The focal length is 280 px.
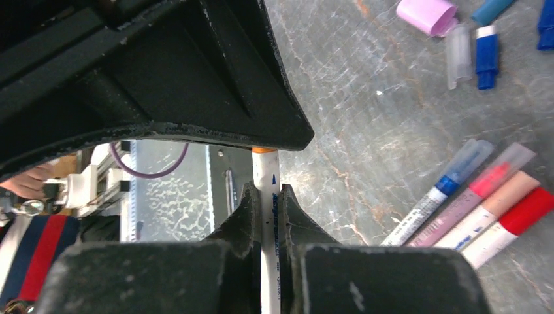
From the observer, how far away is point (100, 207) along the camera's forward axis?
857 mm

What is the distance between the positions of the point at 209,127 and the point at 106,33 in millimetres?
41

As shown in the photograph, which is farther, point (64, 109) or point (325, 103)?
point (325, 103)

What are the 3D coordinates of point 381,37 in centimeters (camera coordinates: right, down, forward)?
(9.5, -10.9, 25.4)

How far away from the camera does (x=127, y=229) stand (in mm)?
699

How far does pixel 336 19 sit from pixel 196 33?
243 millimetres

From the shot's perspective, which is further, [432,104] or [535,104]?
[432,104]

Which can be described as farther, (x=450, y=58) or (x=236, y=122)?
(x=450, y=58)

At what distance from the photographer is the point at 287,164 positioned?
0.32 meters

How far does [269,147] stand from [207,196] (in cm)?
33.9

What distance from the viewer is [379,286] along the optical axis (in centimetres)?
3.1

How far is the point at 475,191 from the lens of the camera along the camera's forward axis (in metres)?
0.18

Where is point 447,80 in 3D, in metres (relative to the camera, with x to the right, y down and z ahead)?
(0.130, -0.058, 0.211)

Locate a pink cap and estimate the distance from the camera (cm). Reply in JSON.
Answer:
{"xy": [428, 14], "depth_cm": 20.8}

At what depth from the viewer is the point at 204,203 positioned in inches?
17.53

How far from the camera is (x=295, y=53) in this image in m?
0.33

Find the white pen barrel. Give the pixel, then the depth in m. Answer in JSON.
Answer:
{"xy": [266, 166], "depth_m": 0.132}

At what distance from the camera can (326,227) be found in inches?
10.94

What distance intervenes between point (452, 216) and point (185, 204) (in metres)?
0.41
